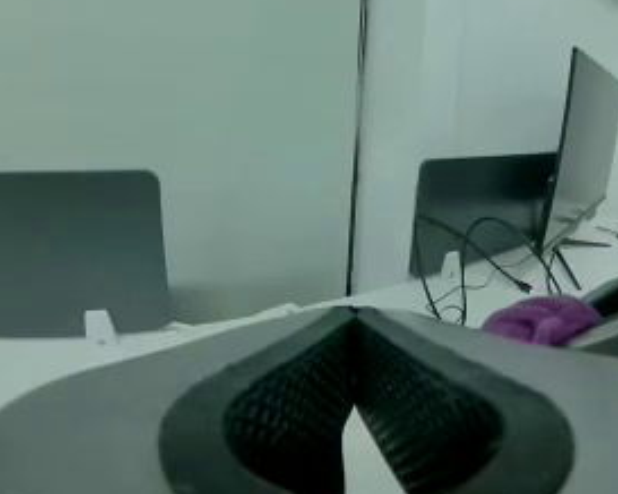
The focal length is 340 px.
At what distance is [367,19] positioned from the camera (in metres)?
0.677

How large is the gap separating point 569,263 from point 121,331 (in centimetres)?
91.3

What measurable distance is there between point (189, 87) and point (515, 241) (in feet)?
2.746

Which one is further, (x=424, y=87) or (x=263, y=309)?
(x=263, y=309)

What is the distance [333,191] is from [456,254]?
1.079 ft

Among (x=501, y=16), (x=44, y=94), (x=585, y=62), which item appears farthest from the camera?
(x=501, y=16)

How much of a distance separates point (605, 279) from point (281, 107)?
0.832 metres

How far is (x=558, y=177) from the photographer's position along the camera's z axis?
46.6 centimetres

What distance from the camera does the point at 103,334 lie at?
483mm

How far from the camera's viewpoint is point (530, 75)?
0.706 m

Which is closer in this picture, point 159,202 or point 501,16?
point 159,202

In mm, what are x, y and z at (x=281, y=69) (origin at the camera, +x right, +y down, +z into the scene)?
(-68, -380, 673)

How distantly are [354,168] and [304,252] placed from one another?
0.245m

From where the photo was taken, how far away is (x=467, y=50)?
1.998 feet

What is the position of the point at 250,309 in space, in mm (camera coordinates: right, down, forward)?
(-146, 157, 886)

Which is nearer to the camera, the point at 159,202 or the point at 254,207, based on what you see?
the point at 159,202

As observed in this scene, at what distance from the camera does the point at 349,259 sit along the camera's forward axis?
3.057 ft

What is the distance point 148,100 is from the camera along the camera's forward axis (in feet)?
2.023

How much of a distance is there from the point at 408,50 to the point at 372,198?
0.354 meters

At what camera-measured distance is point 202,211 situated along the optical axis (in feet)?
2.454

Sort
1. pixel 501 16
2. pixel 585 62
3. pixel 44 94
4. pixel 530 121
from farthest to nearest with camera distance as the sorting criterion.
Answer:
pixel 530 121
pixel 501 16
pixel 44 94
pixel 585 62

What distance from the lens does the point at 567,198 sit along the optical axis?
1.759 feet

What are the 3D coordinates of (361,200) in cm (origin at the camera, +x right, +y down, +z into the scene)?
(13.0, -11.4, 85.3)
